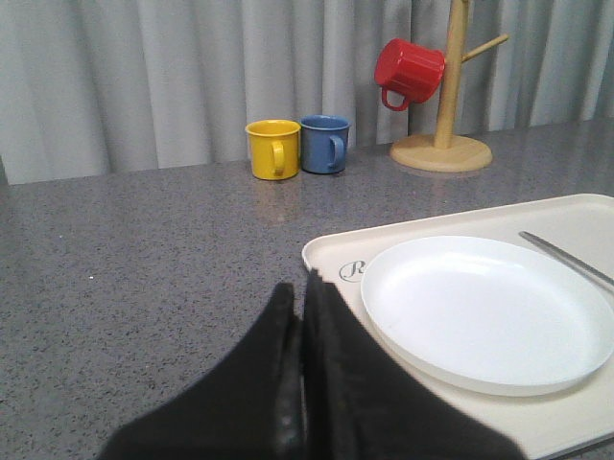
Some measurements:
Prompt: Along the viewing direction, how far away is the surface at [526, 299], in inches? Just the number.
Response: 15.3

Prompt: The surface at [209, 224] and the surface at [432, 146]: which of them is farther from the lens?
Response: surface at [432, 146]

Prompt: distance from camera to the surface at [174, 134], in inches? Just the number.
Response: 26.8

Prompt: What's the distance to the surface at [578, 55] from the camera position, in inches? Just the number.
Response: 32.9

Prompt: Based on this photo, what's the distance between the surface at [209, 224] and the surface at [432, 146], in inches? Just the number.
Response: 15.1

